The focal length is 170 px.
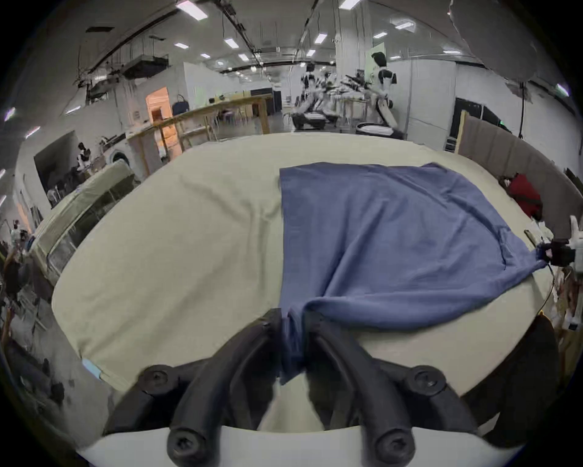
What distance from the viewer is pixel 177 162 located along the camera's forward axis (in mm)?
718

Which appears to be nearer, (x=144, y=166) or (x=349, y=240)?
(x=349, y=240)

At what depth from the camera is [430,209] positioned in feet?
0.920

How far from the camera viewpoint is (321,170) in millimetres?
395

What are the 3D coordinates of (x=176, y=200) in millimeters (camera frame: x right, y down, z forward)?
(-297, -87, 383)

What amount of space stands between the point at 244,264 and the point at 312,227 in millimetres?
114

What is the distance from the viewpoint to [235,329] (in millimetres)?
160

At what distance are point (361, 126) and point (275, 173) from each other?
246.7 cm

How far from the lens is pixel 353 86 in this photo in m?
1.889

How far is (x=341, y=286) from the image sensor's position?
18.4 centimetres

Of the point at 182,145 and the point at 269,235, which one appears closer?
the point at 269,235

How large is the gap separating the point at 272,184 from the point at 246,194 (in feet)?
0.219

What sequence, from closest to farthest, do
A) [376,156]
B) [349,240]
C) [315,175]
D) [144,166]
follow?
[349,240], [315,175], [376,156], [144,166]

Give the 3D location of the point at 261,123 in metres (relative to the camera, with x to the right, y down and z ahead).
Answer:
(-0.295, -1.099, 1.507)

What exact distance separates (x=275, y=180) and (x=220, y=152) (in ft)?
1.578

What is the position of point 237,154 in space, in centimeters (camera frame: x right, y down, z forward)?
(-21.7, -31.5, 63.0)

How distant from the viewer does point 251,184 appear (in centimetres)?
39.7

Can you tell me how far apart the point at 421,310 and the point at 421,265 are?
55 millimetres

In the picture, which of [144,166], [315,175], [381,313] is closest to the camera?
[381,313]

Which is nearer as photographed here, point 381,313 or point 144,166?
point 381,313

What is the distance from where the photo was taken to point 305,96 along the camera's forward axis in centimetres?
288.6

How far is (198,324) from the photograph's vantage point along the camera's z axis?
0.531 feet

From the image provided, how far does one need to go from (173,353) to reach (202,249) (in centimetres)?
15.7
